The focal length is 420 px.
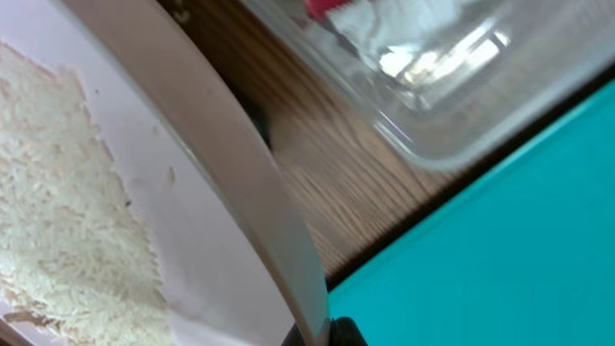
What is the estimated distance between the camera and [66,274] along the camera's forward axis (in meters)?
0.127

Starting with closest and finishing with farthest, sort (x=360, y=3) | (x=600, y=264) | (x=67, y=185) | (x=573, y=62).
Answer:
(x=67, y=185) → (x=360, y=3) → (x=573, y=62) → (x=600, y=264)

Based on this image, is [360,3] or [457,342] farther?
[457,342]

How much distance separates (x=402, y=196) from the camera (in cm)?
28.6

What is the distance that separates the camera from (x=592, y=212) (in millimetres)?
277

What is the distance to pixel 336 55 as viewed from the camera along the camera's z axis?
25.4 centimetres

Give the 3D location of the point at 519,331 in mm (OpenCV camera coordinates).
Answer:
(169, 126, 320)

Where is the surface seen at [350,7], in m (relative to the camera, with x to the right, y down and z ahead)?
(0.022, -0.083, 0.212)

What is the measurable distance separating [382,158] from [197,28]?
5.51 inches

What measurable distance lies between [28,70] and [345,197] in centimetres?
21.6

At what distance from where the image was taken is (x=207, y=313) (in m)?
0.127

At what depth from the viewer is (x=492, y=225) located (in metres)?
0.286

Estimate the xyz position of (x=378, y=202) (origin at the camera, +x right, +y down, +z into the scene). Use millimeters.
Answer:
(50, 21, 289)

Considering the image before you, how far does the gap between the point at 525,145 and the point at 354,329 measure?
0.731ft

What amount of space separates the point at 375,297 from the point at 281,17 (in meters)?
0.209

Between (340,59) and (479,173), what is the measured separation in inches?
4.65

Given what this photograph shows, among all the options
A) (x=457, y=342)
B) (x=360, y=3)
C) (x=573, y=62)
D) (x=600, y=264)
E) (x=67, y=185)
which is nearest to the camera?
(x=67, y=185)

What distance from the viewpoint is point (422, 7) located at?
214mm

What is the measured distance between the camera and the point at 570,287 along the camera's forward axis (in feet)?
0.990

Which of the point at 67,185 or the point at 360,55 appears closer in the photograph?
the point at 67,185

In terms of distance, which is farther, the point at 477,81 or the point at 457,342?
the point at 457,342

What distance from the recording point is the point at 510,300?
0.309 metres

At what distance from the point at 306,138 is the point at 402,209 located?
0.083 metres
